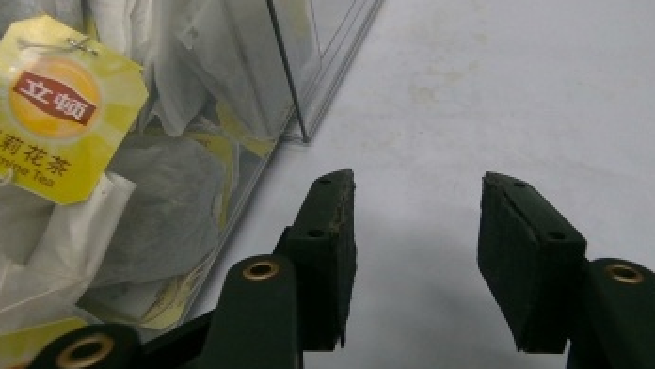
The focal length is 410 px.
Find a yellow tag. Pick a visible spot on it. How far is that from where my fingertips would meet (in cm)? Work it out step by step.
Where the fingertips would meet: at (417, 215), depth ~ 11.2 cm
Yellow tag: at (64, 87), depth ~ 8.2 cm
Ahead = object depth - fingertip depth = 8.2 - 11.2 = -3.0 cm
Right of the fingertips ~ -7.3 cm
Down from the fingertips ~ -2.8 cm
Distance = sqrt(ahead**2 + right**2 + down**2) = sqrt((-3.0)**2 + (-7.3)**2 + (-2.8)**2) = 8.4 cm
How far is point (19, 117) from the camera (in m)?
0.080
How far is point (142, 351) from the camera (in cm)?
5.6
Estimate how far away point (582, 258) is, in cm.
7.0
